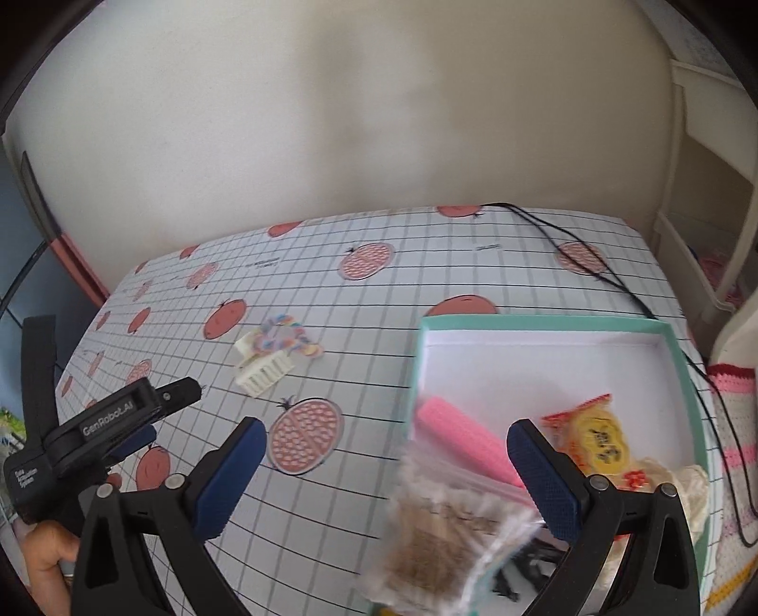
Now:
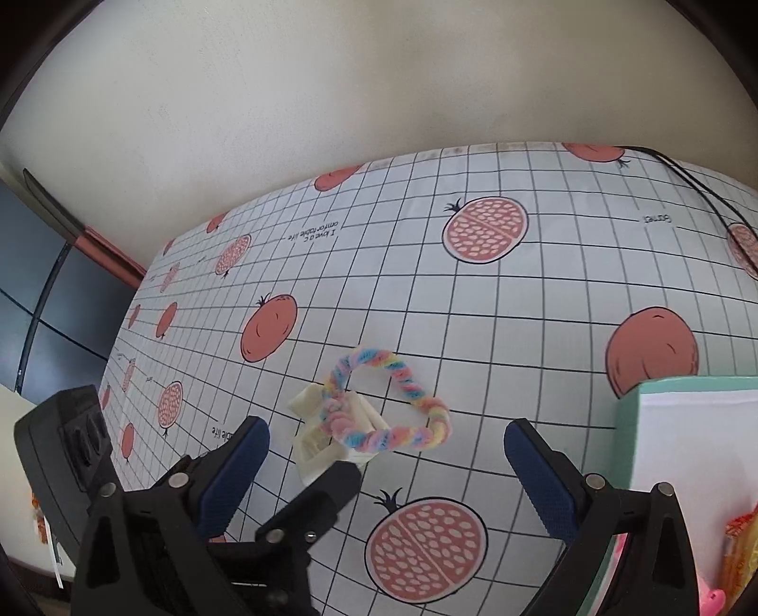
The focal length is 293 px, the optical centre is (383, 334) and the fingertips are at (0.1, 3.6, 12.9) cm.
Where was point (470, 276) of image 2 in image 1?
[349, 286]
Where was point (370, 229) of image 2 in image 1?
[299, 262]
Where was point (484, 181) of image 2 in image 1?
[374, 234]
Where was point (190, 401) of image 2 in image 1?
[157, 370]
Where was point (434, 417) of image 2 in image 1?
[315, 355]
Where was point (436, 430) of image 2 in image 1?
[316, 361]
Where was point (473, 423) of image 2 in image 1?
[336, 357]
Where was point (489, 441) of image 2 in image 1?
[345, 365]
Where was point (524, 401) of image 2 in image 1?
[367, 344]
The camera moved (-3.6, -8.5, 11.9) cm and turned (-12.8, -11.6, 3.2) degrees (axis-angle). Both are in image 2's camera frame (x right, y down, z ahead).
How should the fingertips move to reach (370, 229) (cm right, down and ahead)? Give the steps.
In image 1: (299, 262)
Lens distortion: small
With the camera's turn undone = (299, 262) rotated by (12.8, 11.6, -3.2) degrees = (351, 195)
Disparity in y = 195 − 229 = -34 px
Pixels from centre = 195 − 334 = -139 px
Depth = (focal length × move down − pixels from centre × move ahead) ÷ disparity = (293 × (-8.5) − (-139) × 11.9) ÷ (-34) = (-2490.5 − (-1654.1)) ÷ (-34) = -836.4 ÷ (-34) = 24.6 cm
Right of the camera ≈ -1.1 cm
Down from the camera ≈ -9.3 cm
From the fingertips = (right, down, depth) − fingertips = (-1.1, -9.3, 24.6) − (0.1, 3.6, 12.9) = (-1.2, -12.9, 11.7) cm
Is that point where the fingertips would close? no
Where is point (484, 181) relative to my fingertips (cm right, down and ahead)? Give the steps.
In image 1: (374, 234)
Lens distortion: too large to triangulate
Estimated depth ≈ 21.5 cm
Right of the camera ≈ 8.6 cm
Down from the camera ≈ -13.1 cm
From the fingertips = (right, down, depth) − fingertips = (8.6, -13.1, 21.5) − (0.1, 3.6, 12.9) = (8.5, -16.7, 8.6) cm
Is that point where the fingertips would close? no
